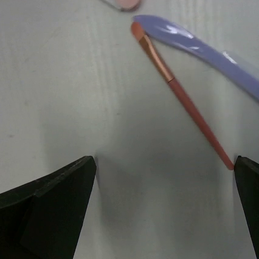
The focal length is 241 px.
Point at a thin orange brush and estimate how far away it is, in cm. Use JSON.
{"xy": [189, 105], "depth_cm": 13.9}
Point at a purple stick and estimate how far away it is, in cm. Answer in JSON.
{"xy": [232, 65], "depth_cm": 13.6}
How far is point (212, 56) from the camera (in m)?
0.135
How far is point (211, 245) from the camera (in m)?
0.159
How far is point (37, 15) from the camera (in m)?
0.138
